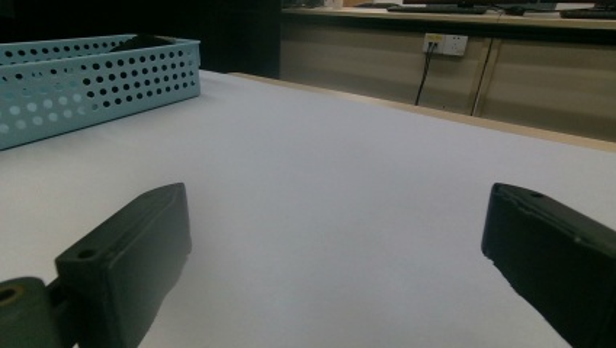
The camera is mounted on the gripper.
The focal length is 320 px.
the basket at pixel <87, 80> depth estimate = 14.9 inches
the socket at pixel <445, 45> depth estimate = 51.9 inches
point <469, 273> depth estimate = 7.6 inches
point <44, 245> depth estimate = 8.5 inches
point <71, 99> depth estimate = 14.6 inches
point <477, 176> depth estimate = 11.6 inches
